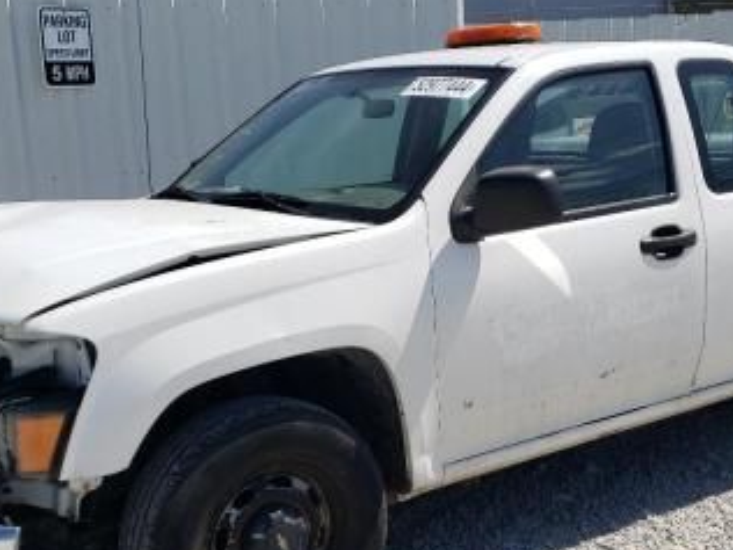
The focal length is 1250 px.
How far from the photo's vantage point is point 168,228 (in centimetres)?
394

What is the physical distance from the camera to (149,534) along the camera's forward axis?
3511 millimetres

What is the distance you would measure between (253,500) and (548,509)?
1.76 m

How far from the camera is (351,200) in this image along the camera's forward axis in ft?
14.0

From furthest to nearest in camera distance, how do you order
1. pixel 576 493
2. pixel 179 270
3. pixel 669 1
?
pixel 669 1 > pixel 576 493 > pixel 179 270

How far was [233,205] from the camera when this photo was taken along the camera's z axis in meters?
4.56

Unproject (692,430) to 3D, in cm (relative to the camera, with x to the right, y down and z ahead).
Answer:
(161, 76, 602)

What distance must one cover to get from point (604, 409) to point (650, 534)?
0.57 meters

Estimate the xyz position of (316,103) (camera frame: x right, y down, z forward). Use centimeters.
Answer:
(-19, -68, 506)

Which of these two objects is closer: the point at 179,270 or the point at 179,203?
the point at 179,270

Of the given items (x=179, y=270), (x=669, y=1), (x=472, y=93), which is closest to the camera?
(x=179, y=270)

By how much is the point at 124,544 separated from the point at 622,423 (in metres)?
2.00

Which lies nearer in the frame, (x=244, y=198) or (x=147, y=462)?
(x=147, y=462)

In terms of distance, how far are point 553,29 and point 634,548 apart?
302 inches

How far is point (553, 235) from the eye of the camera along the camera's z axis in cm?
433

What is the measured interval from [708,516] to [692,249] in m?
1.10

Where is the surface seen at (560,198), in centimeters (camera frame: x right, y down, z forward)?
(63, -25, 405)

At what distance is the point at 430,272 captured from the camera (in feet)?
13.3

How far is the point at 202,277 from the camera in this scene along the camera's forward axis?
361 centimetres

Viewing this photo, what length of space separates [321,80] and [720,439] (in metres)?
2.55

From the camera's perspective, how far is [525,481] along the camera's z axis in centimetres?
538

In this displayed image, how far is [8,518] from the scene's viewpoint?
3746 mm

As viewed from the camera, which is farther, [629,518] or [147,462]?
[629,518]
